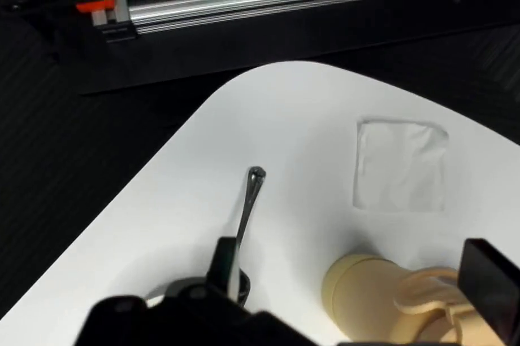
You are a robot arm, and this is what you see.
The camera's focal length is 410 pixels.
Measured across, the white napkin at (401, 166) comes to 11.1 cm.
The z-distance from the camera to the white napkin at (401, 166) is 50.1 cm.
